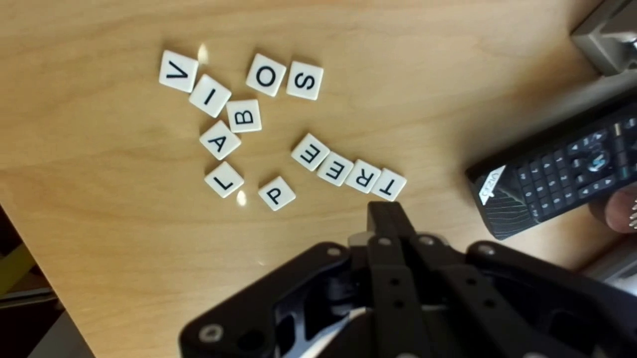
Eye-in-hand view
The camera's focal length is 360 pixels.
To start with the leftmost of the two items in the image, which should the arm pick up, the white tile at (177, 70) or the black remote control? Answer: The white tile.
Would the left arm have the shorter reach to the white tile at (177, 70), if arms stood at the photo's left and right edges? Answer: Yes.
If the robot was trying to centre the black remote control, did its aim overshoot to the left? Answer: Yes.
